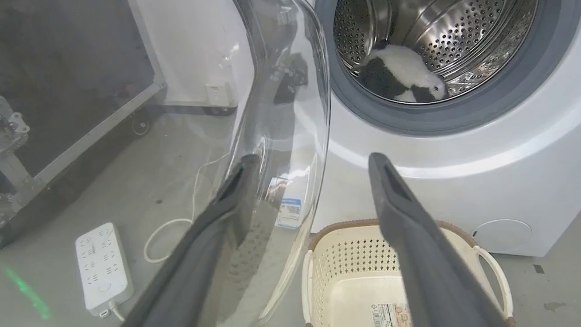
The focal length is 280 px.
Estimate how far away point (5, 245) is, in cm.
74.4
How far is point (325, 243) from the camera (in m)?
0.528
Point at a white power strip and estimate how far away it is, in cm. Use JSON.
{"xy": [101, 265], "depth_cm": 64.2}
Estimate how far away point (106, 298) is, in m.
0.577
